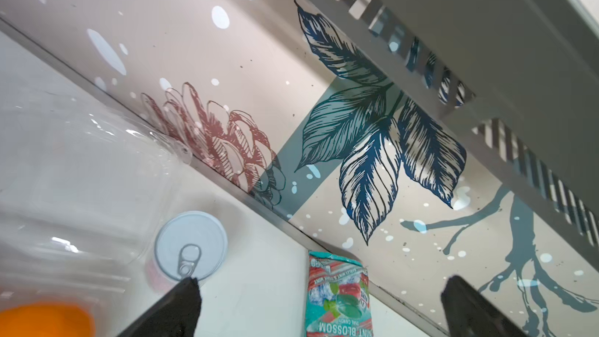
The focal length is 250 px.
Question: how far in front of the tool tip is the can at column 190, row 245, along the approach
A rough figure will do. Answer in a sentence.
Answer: Along where the gripper points, the separation between its tips and the can at column 190, row 245 is 136 mm.

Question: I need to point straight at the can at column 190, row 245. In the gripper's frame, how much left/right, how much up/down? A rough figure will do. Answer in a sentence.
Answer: To line the gripper up with the can at column 190, row 245 in its own frame, it should move 147 mm to the left and 124 mm down.

